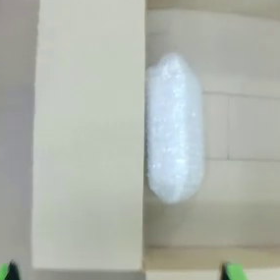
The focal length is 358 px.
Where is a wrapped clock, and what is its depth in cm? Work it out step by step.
Location: (175, 130)
Endpoints: (175, 54), (175, 202)
Apparent size = 202 − 54 = 148 px
True size ≈ 17.7 cm
Distance from the camera = focal length × true size / apparent size = 358 × 17.7 / 148 = 42.8 cm
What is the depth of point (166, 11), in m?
0.478
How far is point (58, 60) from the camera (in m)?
0.374
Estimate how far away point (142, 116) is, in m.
0.381
